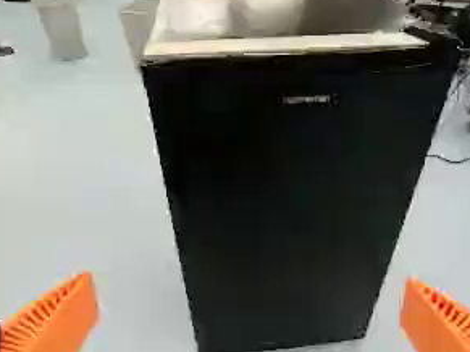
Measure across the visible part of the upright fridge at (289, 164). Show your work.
Physical span ≈ 45.6 cm
Edge pixels: (163, 177), (427, 151)
Apparent span = √((427 - 163)² + (177 - 151)²) = 265 px
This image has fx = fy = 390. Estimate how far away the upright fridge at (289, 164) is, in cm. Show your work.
Depth = focal length · physical span / apparent span = 390 · 45.6 / 265 = 67.1 cm
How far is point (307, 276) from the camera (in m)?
0.858
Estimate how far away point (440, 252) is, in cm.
131.7
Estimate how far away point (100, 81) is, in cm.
239.0
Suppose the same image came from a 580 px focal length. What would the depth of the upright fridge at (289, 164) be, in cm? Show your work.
Depth = focal length · physical span / apparent span = 580 · 45.6 / 265 = 99.8 cm
